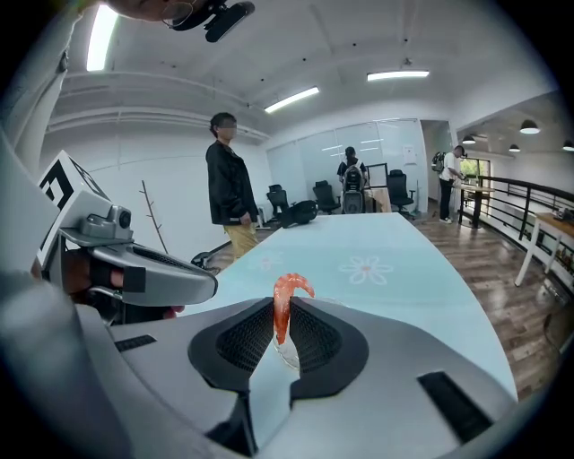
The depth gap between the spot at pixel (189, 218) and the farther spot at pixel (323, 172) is 0.84 m.
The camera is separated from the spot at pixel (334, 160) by 2.87 m.
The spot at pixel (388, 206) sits 2.09 m from the camera.
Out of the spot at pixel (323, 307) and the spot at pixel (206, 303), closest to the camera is the spot at pixel (323, 307).
